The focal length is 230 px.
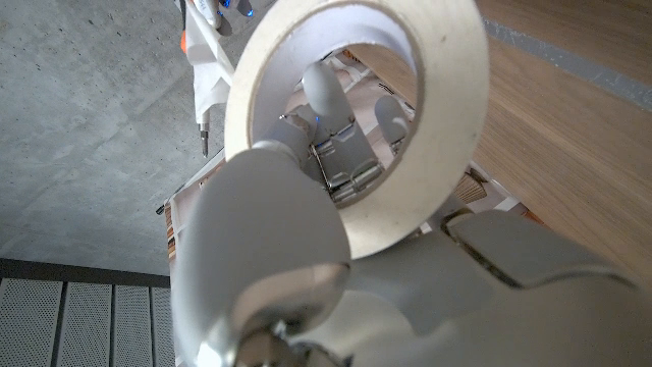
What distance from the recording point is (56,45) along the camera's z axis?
606mm

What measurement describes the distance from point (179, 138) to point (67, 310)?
2.868 feet

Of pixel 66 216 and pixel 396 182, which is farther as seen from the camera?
pixel 66 216

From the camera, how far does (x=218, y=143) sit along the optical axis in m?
1.02

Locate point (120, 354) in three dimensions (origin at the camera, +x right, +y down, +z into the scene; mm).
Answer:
(-949, 716, 1074)

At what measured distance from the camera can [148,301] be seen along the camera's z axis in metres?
1.31

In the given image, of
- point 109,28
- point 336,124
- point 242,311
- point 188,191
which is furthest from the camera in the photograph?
point 188,191

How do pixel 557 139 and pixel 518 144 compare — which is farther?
pixel 518 144

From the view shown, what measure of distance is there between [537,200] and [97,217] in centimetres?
148.9

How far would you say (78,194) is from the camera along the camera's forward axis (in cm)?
89.4

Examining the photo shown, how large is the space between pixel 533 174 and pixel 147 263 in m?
1.73

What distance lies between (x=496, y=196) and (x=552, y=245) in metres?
0.50

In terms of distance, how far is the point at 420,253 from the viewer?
0.216 ft

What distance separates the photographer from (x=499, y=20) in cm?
28.4

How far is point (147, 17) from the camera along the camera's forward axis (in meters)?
0.65

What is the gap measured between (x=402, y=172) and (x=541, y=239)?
1.51 inches

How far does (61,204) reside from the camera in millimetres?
891

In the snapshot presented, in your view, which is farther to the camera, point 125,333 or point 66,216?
point 125,333

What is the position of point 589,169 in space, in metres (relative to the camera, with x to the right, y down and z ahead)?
(0.343, -0.023, 0.290)

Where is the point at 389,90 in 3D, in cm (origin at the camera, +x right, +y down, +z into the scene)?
(20.0, -26.7, 66.4)

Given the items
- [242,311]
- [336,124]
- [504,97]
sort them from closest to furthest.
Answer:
[242,311] < [336,124] < [504,97]

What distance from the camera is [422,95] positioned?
76 mm

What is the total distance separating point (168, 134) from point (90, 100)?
22.7 cm
